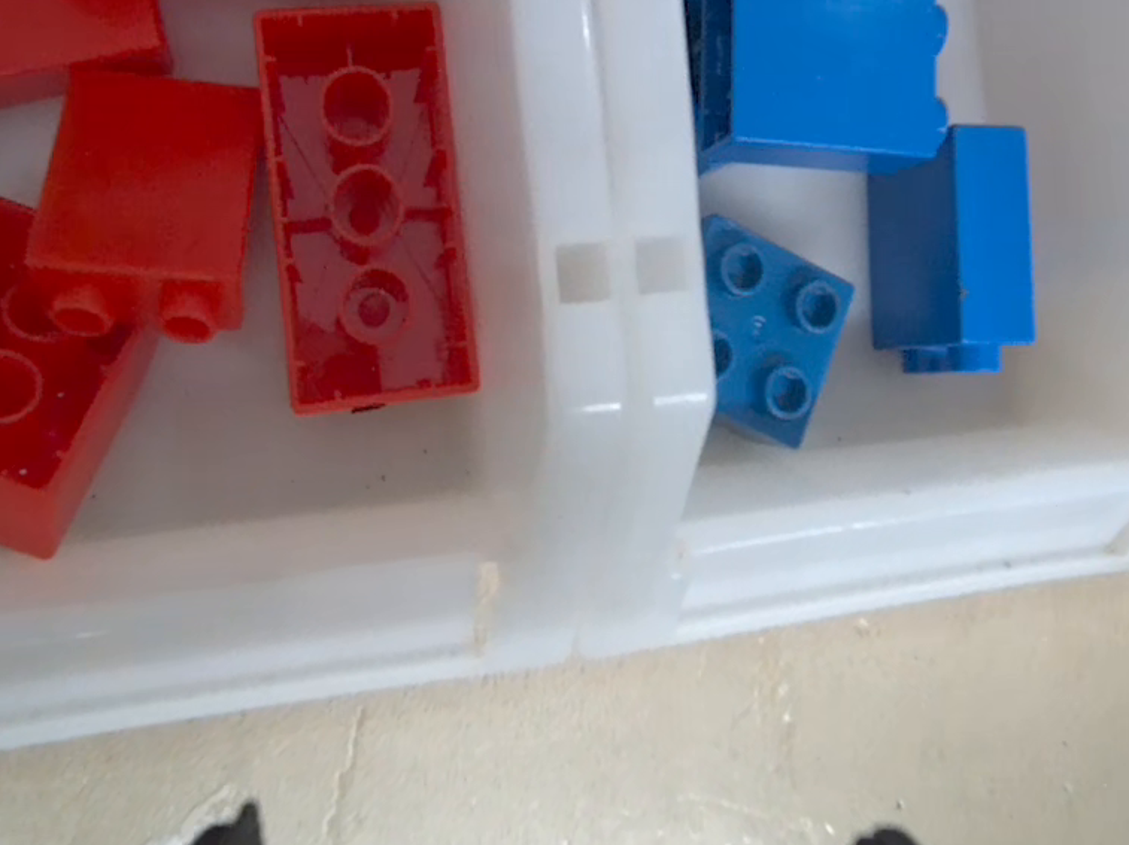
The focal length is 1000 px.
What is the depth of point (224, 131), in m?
0.170
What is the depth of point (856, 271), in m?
0.211
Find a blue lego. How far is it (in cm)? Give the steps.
Pixel: (955, 301)
Opposite edges: (870, 252), (1031, 247)
Apparent size = √((1031 - 870)² + (252 - 247)²) = 161 px
Real size ≈ 3.1 cm
Depth = focal length · real size / apparent size = 1000 · 3.1 / 161 = 19.3 cm
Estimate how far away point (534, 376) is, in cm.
12.9
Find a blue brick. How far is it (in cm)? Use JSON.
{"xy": [825, 35], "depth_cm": 17.3}
